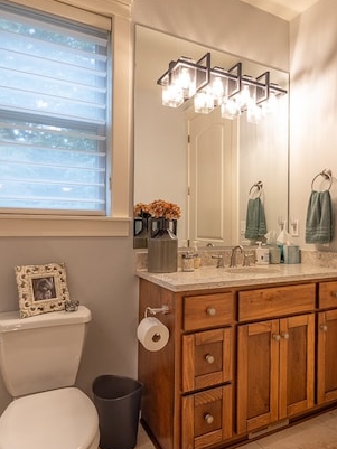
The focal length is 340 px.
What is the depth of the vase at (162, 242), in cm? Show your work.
Edge pixels: (162, 217), (161, 273)
Physical size ~ 30.7 cm
Apparent size = sqrt((162 - 161)**2 + (273 - 217)**2) = 56 px
Distance from the camera = focal length * physical size / apparent size = 340 * 30.7 / 56 = 186.4 cm
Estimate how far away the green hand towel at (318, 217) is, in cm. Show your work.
Edge pixels: (319, 190), (319, 244)
Physical size ~ 34.9 cm
Apparent size = 244 - 190 = 54 px
Distance from the camera = focal length * physical size / apparent size = 340 * 34.9 / 54 = 219.7 cm
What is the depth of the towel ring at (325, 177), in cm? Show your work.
Edge pixels: (325, 168), (325, 190)
Physical size ~ 14.6 cm
Apparent size = 190 - 168 = 22 px
Distance from the camera = focal length * physical size / apparent size = 340 * 14.6 / 22 = 225.6 cm
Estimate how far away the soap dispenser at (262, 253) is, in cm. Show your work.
Edge pixels: (261, 242), (261, 265)
Physical size ~ 15.9 cm
Apparent size = 265 - 242 = 23 px
Distance from the camera = focal length * physical size / apparent size = 340 * 15.9 / 23 = 235.0 cm
